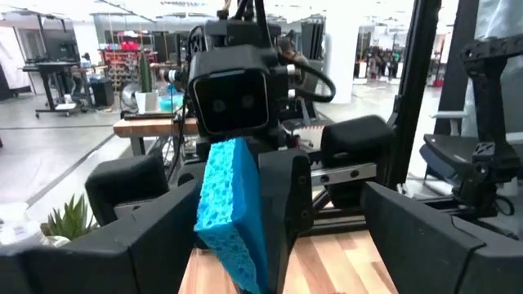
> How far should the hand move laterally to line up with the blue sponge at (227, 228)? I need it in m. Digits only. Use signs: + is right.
-0.021
